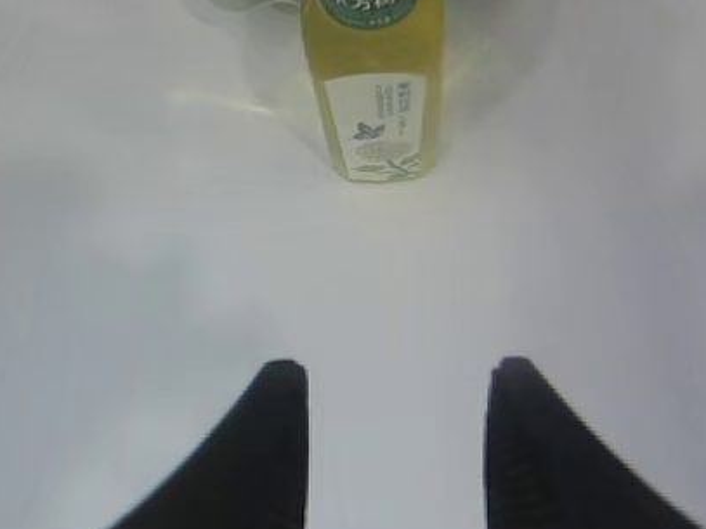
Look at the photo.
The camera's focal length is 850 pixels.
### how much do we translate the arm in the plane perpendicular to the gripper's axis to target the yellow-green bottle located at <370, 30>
left by 8 millimetres, then up by 12 millimetres

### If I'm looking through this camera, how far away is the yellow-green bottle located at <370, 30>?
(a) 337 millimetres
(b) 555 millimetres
a

